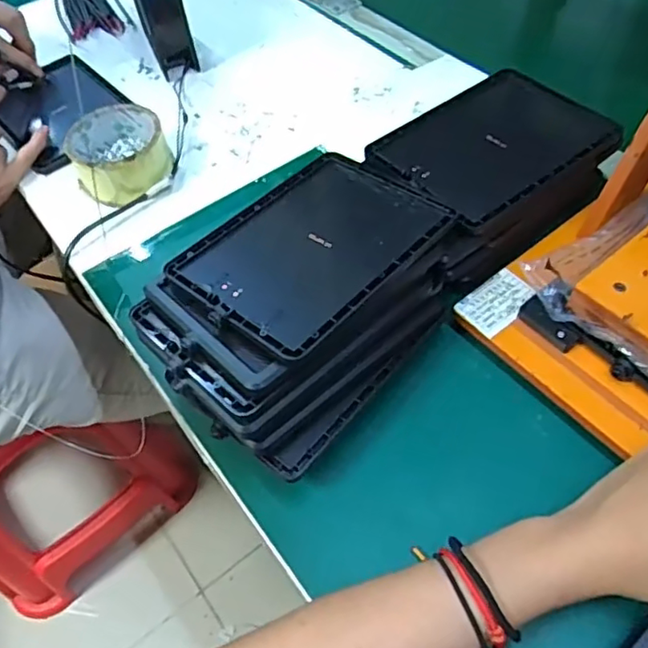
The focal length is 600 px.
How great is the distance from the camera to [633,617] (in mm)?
311

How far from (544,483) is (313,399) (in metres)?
0.16

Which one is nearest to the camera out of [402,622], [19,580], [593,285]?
[402,622]

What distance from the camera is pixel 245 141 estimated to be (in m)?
0.58

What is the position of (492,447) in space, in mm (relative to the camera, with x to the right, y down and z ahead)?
(113, 83, 403)

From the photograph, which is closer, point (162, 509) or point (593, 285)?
point (593, 285)

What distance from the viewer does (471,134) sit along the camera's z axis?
1.538 ft

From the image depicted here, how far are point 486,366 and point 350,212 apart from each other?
0.14 metres

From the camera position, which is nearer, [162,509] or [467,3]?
[467,3]

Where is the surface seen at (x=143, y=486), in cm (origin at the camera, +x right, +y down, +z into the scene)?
(-32.7, 29.5, 109.6)

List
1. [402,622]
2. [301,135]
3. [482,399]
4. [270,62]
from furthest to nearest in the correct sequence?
[270,62]
[301,135]
[482,399]
[402,622]

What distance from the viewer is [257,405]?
33.4 cm

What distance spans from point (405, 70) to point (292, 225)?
31.8cm

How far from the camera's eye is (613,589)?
11.48 inches

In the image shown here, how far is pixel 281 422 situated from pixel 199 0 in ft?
2.01

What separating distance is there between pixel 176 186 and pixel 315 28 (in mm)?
293

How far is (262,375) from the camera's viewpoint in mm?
335

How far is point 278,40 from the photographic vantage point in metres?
0.69

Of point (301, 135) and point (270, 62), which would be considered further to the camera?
point (270, 62)

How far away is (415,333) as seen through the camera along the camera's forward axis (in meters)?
0.40

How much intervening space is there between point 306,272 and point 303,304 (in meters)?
0.03

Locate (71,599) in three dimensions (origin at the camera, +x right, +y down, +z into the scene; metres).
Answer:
(-0.447, 0.489, 1.071)

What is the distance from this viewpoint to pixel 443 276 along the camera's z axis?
41.3 centimetres
